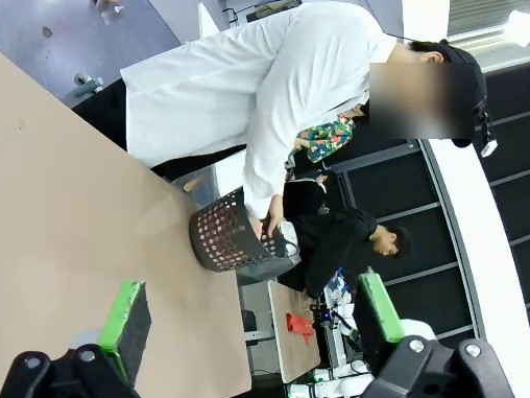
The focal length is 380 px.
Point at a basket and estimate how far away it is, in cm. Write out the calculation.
Pixel: (225, 243)
Opposite edges: (214, 202), (250, 264)
Size in the image = √((250 − 214)² + (264 − 202)²) = 72 px
Real size ≈ 19.5 cm
Distance = focal length × real size / size in the image = 380 × 19.5 / 72 = 102.9 cm
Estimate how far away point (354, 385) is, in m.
1.847
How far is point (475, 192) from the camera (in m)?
4.171
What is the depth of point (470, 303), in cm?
394.3
